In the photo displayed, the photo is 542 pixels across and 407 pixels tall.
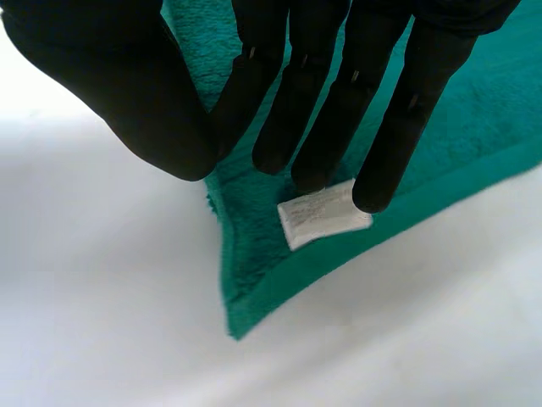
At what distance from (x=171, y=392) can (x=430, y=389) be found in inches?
5.42

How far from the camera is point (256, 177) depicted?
0.569 ft

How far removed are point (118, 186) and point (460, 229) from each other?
0.195 m

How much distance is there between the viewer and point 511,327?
0.196 m

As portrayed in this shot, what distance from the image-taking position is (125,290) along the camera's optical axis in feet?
0.530

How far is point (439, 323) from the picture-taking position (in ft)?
0.617

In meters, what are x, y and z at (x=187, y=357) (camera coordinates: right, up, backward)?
(-0.039, -0.076, -0.162)

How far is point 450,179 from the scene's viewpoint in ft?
0.666

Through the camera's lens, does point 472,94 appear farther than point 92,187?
Yes

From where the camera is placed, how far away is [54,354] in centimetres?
15.2

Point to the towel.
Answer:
[255, 220]

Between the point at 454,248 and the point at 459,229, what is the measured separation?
0.49 inches

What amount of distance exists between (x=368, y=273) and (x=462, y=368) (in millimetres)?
76

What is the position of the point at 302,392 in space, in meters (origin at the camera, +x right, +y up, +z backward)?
(0.018, -0.097, -0.168)

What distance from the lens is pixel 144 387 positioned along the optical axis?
0.156 m

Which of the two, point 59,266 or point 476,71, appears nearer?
point 59,266

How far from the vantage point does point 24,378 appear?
14.8cm

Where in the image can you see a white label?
(323, 214)
